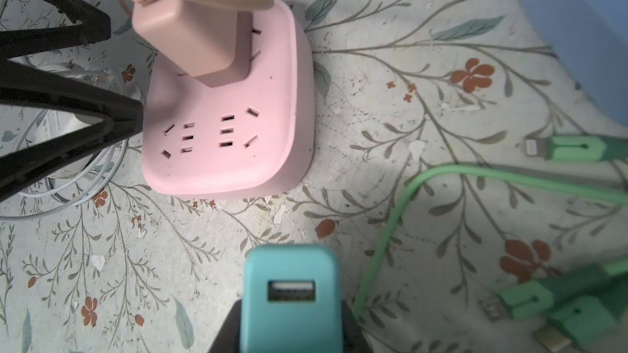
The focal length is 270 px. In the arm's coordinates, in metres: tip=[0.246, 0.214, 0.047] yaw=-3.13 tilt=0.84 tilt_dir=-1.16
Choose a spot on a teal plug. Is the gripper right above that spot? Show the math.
Teal plug: at (291, 336)
Where the gripper would land: (288, 316)
Error right in the image ≈ 0.011 m
Error up in the image ≈ 0.002 m
Image right, in the arm's axes = (cos(yaw), sin(yaw)) = (cos(-3.13), sin(-3.13)) = (-1.000, -0.012)
Image up, in the arm's axes = (-sin(yaw), cos(yaw)) = (0.012, -1.000)
Move = error right · image right + error up · image up = 0.011 · (-1.000, -0.012) + 0.002 · (0.012, -1.000) = (-0.011, -0.002) m
New position = tip + move = (0.246, 0.214) + (-0.011, -0.002) = (0.235, 0.212) m
Length of the move = √((-0.011)² + (-0.002)²) = 0.011 m
Lined up (within 0.02 m)? 0.011 < 0.02, so yes
